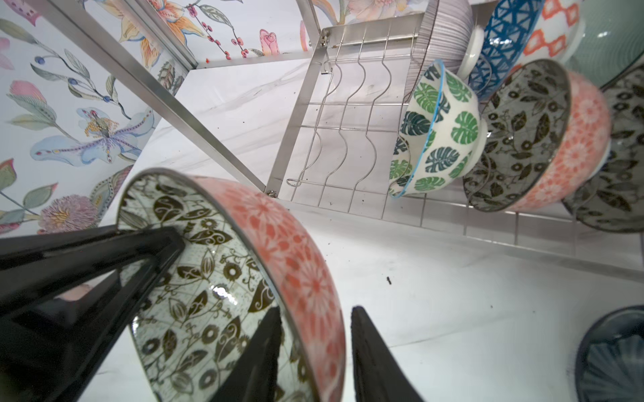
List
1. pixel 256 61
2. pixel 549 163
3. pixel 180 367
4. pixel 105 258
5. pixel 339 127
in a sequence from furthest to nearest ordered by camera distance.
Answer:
pixel 256 61 → pixel 339 127 → pixel 549 163 → pixel 180 367 → pixel 105 258

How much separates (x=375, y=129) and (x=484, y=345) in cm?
26.4

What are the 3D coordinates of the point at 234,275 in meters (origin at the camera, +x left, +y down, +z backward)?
(0.046, 0.047, -0.131)

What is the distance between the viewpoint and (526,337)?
201 mm

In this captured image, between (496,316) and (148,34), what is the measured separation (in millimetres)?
829

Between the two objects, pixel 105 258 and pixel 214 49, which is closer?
pixel 105 258

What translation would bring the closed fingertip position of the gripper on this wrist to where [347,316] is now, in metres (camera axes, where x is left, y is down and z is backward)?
(-0.040, 0.084, -0.159)

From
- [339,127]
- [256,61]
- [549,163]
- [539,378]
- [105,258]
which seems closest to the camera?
[105,258]

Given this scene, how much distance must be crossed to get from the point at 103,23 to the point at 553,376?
86.7 centimetres

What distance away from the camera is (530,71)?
18.3 centimetres

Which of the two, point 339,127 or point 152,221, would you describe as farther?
point 339,127

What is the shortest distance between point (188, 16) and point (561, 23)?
655 millimetres

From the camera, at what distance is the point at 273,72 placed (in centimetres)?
48.1

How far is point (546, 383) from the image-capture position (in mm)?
187

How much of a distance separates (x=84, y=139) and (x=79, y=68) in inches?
5.39

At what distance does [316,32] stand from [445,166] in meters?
0.30

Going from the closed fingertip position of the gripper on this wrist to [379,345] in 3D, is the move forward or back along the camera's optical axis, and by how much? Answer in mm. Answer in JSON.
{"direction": "back", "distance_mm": 25}

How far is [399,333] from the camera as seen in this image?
0.761 feet

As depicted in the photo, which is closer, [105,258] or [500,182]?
[105,258]

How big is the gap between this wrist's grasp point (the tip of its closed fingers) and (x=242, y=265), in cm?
5.4

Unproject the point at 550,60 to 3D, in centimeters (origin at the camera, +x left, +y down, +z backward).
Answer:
(-16.7, -8.5, -15.7)

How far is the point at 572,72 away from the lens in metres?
0.15

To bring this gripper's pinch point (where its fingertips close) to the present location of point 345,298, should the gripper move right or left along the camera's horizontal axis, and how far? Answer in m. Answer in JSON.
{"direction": "right", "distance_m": 0.038}

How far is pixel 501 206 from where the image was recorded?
17.6 cm

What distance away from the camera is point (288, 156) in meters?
0.31

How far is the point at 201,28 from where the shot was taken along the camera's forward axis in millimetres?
544

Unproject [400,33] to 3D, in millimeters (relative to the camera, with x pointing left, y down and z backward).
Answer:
(-131, -219, -336)
